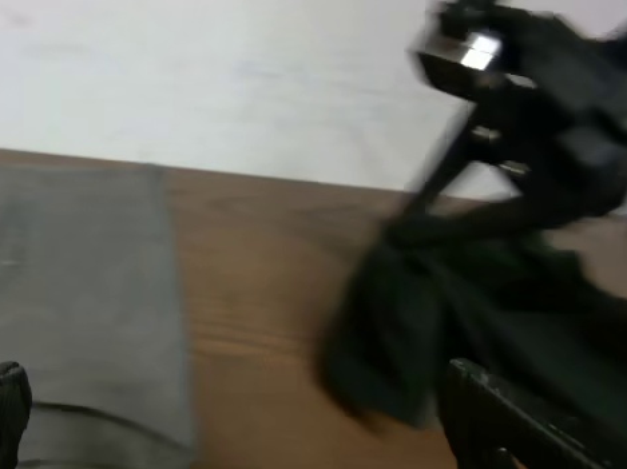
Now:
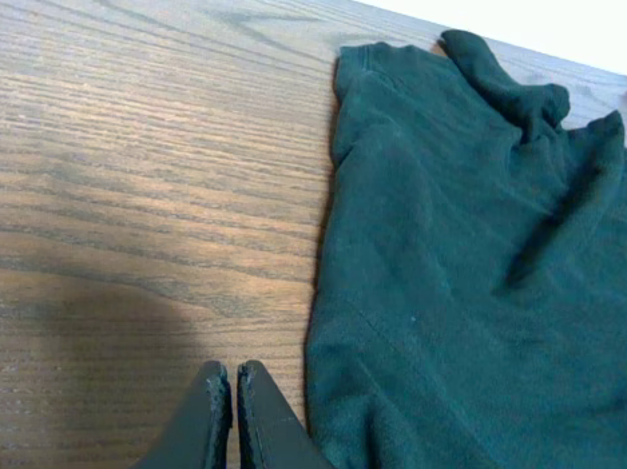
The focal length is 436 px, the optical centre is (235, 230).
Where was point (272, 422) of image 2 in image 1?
on the gripper
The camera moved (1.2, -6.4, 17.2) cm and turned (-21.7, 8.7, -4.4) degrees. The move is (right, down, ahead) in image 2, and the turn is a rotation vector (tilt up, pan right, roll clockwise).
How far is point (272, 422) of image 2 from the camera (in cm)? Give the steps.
Same point in image 1: it moves with the camera, so can't triangulate
Depth ≈ 6.5 cm
